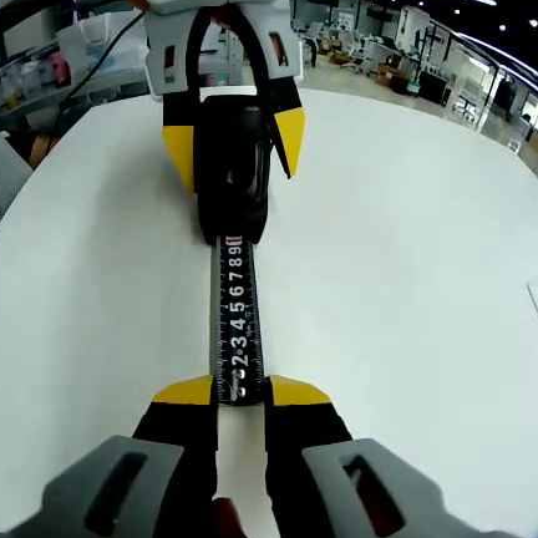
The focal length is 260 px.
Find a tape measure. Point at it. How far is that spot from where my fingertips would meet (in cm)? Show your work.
Where the fingertips would meet: pixel (254, 374), depth ~ 12.5 cm
Tape measure: pixel (238, 370), depth ~ 11.7 cm
Ahead = object depth - fingertip depth = 11.7 - 12.5 = -0.8 cm
Right of the fingertips ~ -0.8 cm
Down from the fingertips ~ -0.7 cm
Distance = sqrt(ahead**2 + right**2 + down**2) = sqrt((-0.8)**2 + (-0.8)**2 + (-0.7)**2) = 1.3 cm
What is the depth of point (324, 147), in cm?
27.0
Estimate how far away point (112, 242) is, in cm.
17.9
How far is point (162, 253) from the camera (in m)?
0.173
